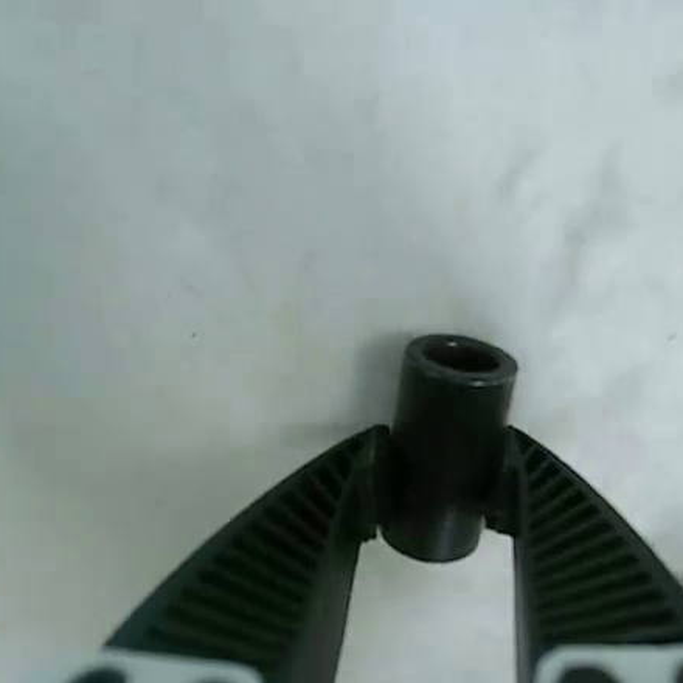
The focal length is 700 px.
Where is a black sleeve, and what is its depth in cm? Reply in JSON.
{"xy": [450, 412], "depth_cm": 12.2}
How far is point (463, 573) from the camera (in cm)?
15.8
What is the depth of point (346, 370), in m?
0.145
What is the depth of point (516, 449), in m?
0.126
